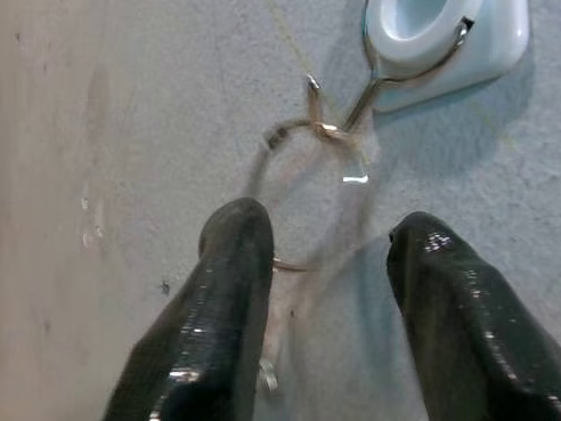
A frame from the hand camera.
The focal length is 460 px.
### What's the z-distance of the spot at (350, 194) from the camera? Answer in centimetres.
Maybe 12.7 centimetres.

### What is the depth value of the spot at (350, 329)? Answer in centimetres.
12.3 centimetres, roughly.

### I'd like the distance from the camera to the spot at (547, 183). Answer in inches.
Estimated at 3.4 inches.

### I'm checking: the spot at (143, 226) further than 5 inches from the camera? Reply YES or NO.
YES.

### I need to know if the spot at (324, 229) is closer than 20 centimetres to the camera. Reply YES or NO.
YES.

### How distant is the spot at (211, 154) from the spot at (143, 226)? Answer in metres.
Somewhere around 0.074 metres.

